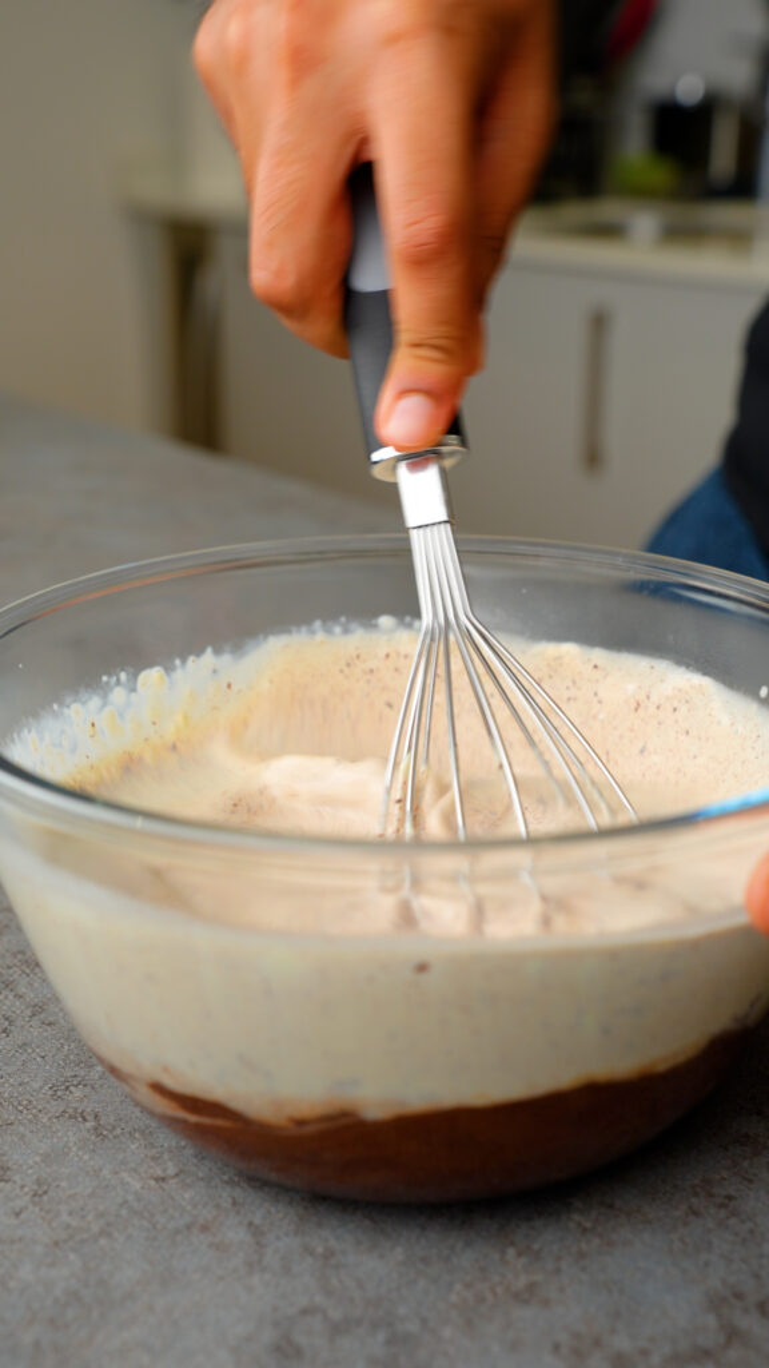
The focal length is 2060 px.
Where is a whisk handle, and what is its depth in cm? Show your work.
Location: (375, 325)
Edges: (353, 174), (394, 477)
Size in the image = sqrt((394 - 353)**2 + (477 - 174)**2) = 306 px
Real size ~ 9.3 cm
Distance from the camera = focal length * real size / size in the image = 2060 * 9.3 / 306 = 62.6 cm
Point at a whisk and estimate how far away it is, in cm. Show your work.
Location: (455, 611)
Edges: (351, 178), (522, 835)
Size in the image = sqrt((522 - 351)**2 + (835 - 178)**2) = 679 px
Real size ~ 20.4 cm
Distance from the camera = focal length * real size / size in the image = 2060 * 20.4 / 679 = 61.9 cm
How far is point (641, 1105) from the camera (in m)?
0.533
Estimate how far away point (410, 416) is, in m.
0.594
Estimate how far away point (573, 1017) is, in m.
0.509
